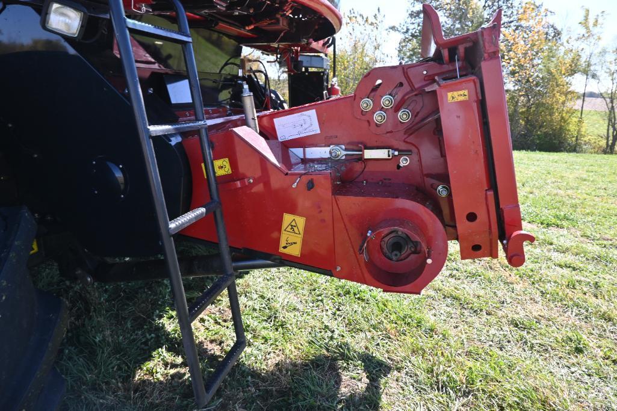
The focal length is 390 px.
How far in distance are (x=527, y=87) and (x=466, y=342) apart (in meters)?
18.0

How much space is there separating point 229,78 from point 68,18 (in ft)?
7.38

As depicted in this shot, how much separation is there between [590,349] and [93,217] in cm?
302

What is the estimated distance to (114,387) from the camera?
2.13m

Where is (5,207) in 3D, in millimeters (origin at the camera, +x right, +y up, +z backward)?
(-1413, -8, -1807)

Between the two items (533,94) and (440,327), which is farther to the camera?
(533,94)

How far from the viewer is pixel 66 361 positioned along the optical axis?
226cm

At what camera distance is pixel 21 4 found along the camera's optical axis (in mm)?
1734

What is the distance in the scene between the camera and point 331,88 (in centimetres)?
469

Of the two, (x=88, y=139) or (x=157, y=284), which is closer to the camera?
(x=88, y=139)

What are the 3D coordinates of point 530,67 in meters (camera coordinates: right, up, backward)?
(9.84, 6.12, -17.22)

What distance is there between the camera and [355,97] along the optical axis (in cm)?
205

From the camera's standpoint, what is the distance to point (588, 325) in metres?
2.64

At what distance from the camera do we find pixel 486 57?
68.1 inches

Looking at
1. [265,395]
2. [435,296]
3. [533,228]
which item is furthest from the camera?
[533,228]

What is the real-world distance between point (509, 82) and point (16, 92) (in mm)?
19527

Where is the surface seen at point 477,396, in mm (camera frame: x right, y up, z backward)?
(896, -1018, -2062)

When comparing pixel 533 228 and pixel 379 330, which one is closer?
pixel 379 330

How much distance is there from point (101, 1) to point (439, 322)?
8.92ft

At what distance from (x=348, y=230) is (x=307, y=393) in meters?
0.92

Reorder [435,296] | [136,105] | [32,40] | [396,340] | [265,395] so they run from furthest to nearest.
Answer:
[435,296] > [396,340] > [265,395] > [32,40] > [136,105]

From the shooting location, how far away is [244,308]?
2.80 m

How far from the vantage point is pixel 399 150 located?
2.05 meters
